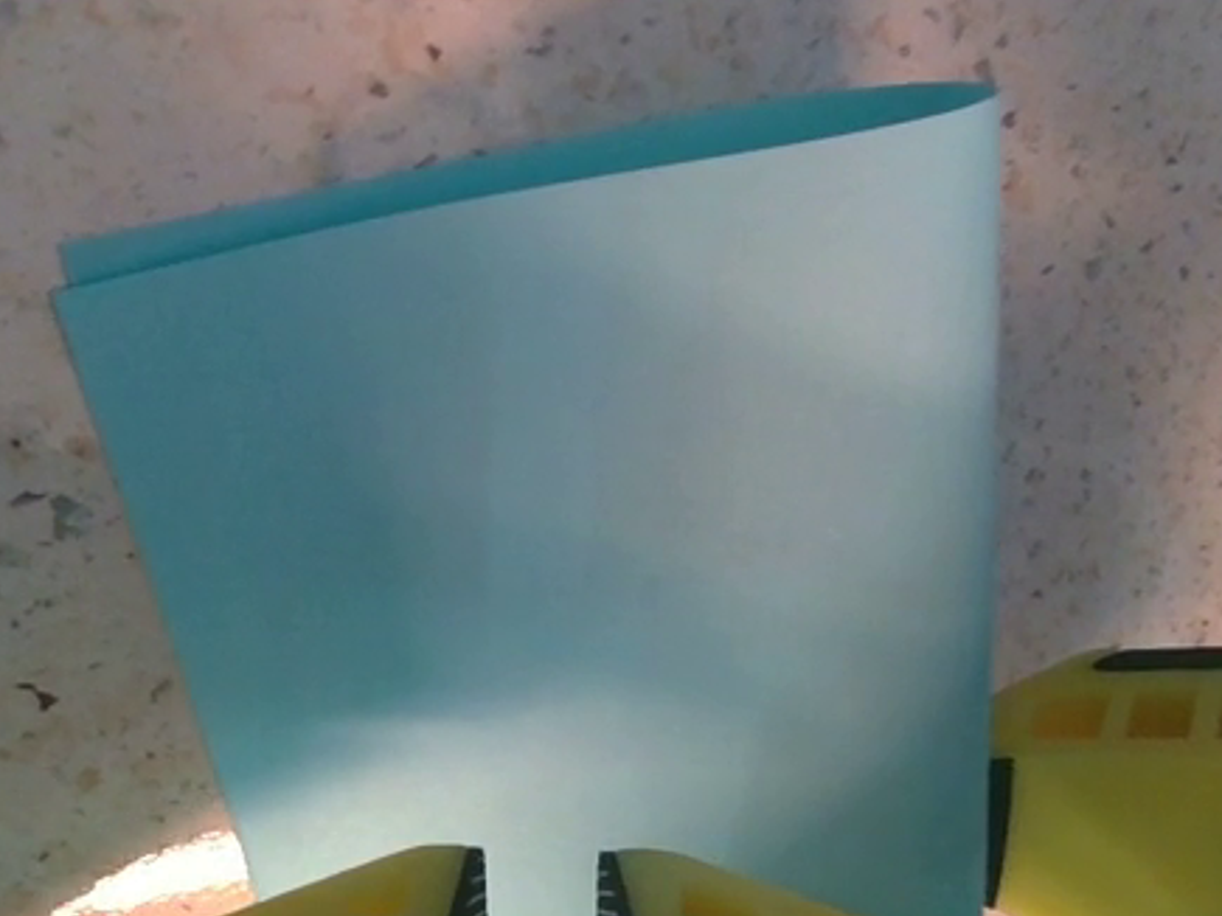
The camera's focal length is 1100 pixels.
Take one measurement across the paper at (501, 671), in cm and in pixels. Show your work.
Physical size ≈ 8.6 cm
Edge pixels: (205, 733), (989, 569)
Size in pixels = sqrt((989 - 205)^2 + (733 - 569)^2) = 801 px
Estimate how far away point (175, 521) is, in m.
0.092
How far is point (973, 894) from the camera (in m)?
0.144
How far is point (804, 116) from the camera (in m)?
0.109
